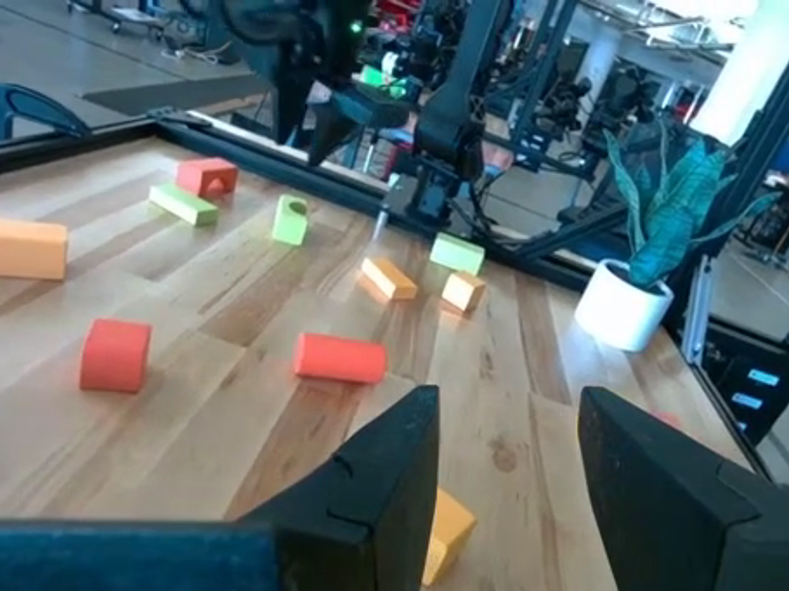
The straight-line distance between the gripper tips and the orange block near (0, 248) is forty-one centimetres.
